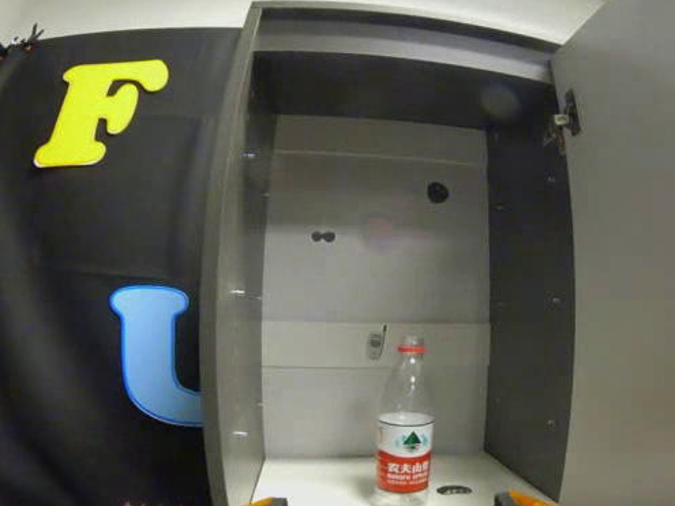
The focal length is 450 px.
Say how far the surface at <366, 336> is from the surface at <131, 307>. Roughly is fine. roughly 457 mm
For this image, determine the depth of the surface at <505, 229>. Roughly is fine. roughly 622 mm
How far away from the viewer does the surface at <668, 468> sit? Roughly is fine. roughly 221 mm
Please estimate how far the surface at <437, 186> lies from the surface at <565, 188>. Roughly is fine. roughly 279 mm
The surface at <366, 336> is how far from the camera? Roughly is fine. roughly 644 mm
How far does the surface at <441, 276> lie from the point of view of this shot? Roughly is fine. roughly 674 mm
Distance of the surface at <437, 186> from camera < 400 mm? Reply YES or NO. NO
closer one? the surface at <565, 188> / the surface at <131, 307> the surface at <565, 188>
